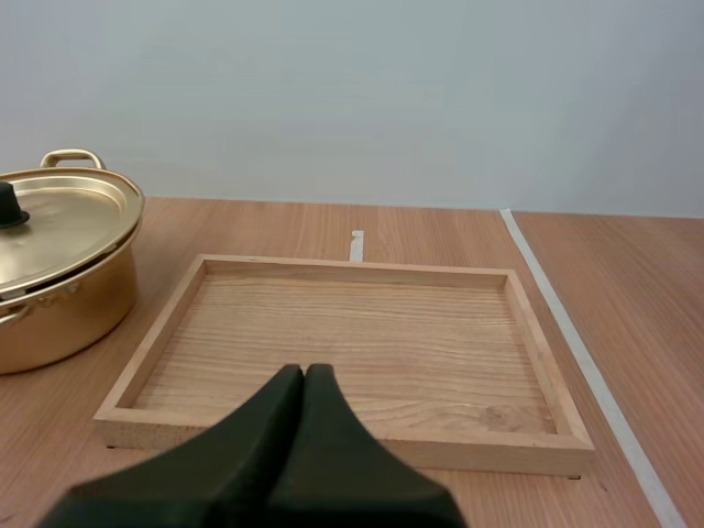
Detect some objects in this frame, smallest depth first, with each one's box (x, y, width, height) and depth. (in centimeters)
1. wooden tray: [95, 255, 498, 220]; 27.8 cm
2. gold metal pot: [0, 150, 144, 223]; 28.4 cm

